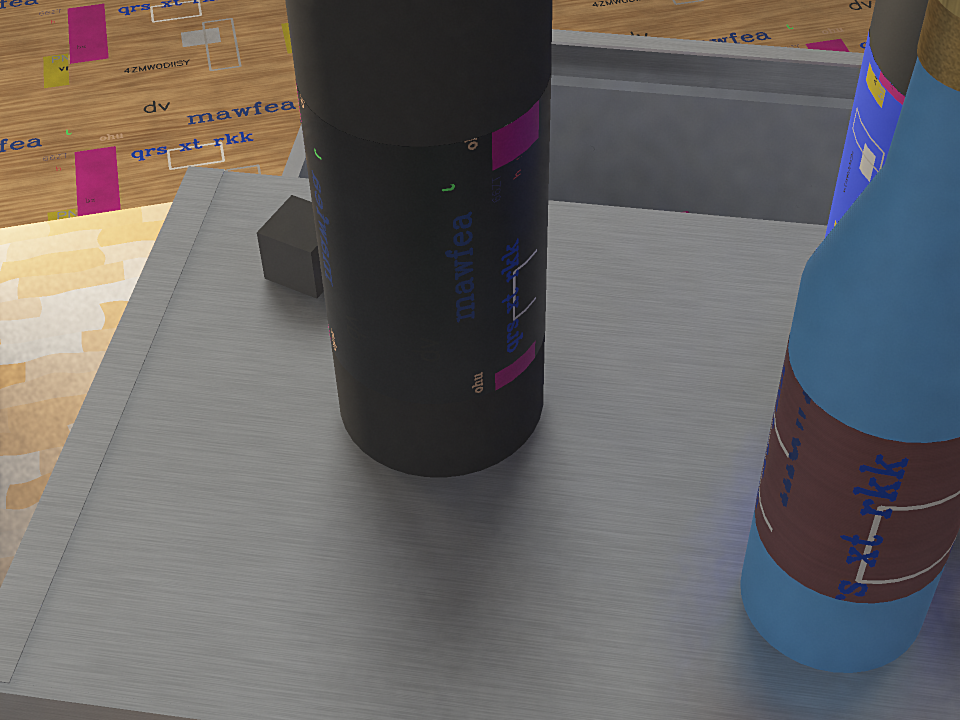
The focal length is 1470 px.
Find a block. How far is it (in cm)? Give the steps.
Location: (292, 248)
Opposite edges: (282, 205), (294, 289)
Apparent size = √((294 - 282)² + (289 - 205)²) = 85 px
Physical size ≈ 3.4 cm
Distance from the camera = focal length × physical size / apparent size = 1470 × 3.4 / 85 = 58.8 cm
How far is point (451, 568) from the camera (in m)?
0.494
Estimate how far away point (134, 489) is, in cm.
51.9
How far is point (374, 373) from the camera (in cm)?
48.8
